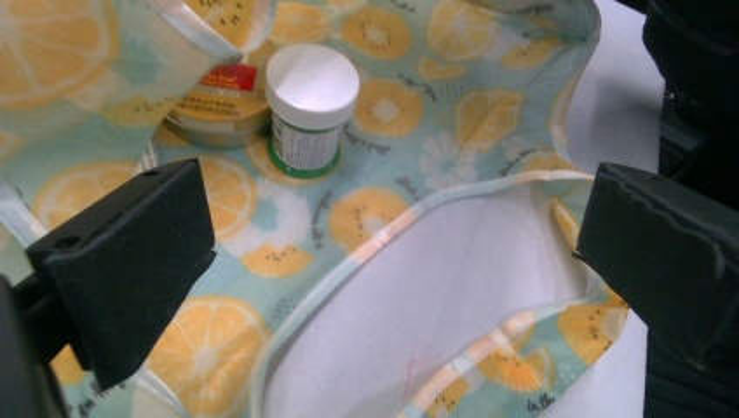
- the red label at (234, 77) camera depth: 7.6 in.
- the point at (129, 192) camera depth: 2.7 in.
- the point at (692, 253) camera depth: 2.5 in.
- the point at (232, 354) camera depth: 6.0 in.
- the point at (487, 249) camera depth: 8.1 in.
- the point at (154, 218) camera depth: 2.6 in.
